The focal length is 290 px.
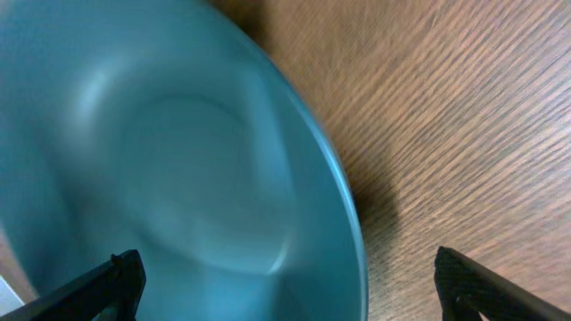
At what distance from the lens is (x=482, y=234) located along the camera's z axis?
0.360 ft

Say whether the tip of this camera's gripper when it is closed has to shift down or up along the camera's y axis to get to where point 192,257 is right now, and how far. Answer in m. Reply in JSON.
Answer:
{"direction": "down", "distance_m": 0.024}

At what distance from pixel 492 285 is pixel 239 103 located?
108 mm

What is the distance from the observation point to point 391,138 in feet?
0.37

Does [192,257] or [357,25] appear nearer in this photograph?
[357,25]

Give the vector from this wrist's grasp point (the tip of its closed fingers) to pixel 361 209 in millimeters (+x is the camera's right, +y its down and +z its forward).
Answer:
(35, -13, 32)

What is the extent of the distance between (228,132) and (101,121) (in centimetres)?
8.1

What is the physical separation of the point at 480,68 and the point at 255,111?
0.09 metres

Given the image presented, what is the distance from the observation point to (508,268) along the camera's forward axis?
0.11 m

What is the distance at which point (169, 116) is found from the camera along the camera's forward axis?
0.15 m

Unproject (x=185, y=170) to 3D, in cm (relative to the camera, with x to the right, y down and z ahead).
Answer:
(-5.3, 0.6, 15.8)

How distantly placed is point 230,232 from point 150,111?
78mm

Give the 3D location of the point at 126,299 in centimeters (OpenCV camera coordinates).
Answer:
(-4.7, 4.2, 8.6)

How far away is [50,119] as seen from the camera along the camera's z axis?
0.16 meters

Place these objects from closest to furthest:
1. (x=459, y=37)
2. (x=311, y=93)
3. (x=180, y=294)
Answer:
(x=459, y=37), (x=311, y=93), (x=180, y=294)

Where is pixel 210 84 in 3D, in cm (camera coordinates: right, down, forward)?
(-3.3, -3.5, 13.3)

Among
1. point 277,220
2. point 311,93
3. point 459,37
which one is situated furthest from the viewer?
point 277,220

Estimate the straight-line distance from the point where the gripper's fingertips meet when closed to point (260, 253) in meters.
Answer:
0.06

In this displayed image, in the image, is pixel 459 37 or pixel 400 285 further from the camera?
pixel 400 285

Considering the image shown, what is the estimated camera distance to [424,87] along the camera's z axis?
10.4 cm

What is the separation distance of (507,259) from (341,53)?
0.10m

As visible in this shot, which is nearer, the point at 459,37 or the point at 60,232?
the point at 459,37

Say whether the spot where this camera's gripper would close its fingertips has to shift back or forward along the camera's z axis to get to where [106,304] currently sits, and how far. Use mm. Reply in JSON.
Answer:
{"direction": "back", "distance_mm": 18}

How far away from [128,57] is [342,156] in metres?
0.11

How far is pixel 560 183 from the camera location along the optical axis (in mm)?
96

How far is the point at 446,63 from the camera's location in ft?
0.33

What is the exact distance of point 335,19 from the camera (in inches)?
4.31
